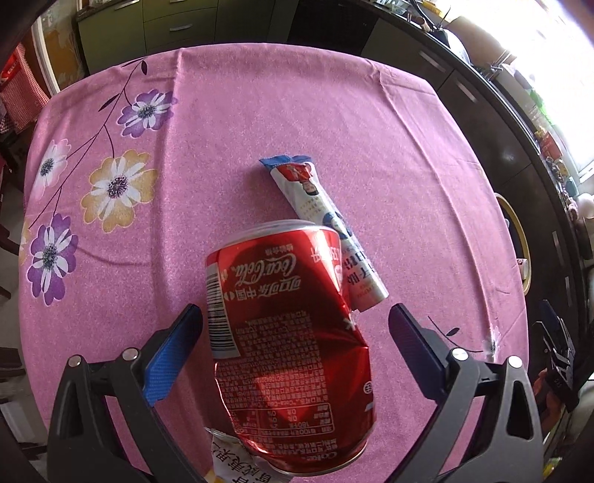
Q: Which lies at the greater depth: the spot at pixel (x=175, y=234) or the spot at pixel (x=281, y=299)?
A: spot at pixel (x=175, y=234)
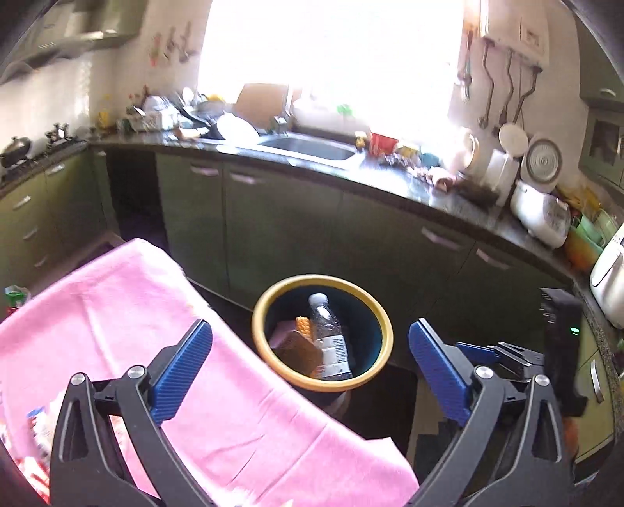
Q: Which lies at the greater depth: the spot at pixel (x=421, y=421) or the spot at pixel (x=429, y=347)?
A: spot at pixel (x=421, y=421)
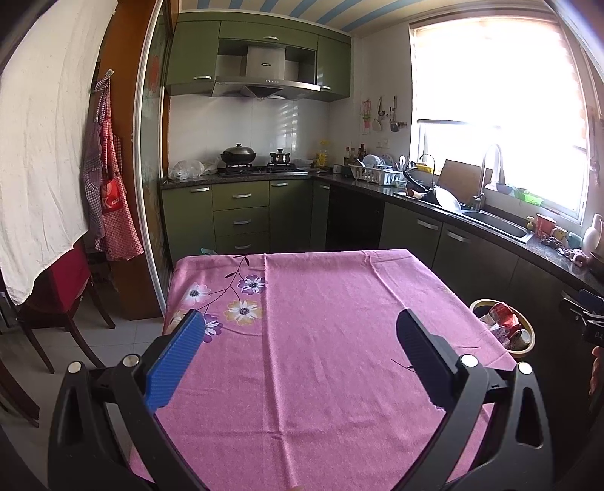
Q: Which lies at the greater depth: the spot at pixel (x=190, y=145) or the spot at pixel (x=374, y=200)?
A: spot at pixel (x=190, y=145)
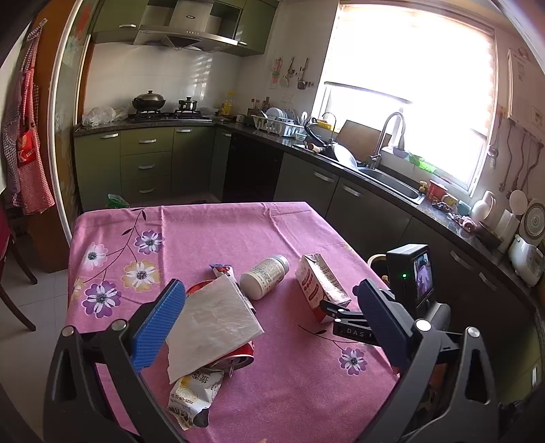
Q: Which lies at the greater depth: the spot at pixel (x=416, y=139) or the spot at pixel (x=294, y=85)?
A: spot at pixel (x=294, y=85)
